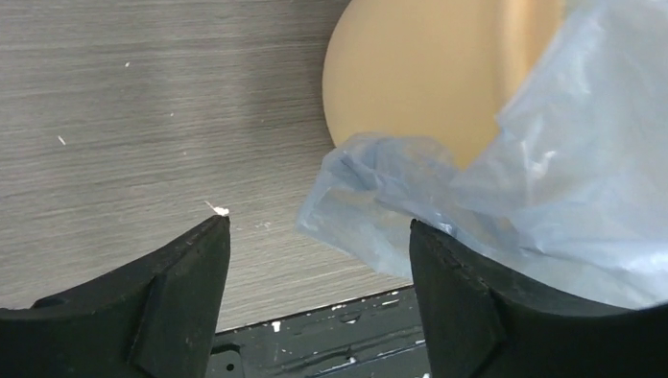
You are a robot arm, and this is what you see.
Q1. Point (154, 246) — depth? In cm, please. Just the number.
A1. 31.5

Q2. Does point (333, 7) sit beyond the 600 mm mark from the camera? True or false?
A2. False

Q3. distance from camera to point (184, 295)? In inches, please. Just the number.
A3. 4.1

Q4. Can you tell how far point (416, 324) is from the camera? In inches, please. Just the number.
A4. 16.1

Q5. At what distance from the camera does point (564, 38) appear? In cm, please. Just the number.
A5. 11.3

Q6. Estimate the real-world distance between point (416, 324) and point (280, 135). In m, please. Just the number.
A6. 0.226

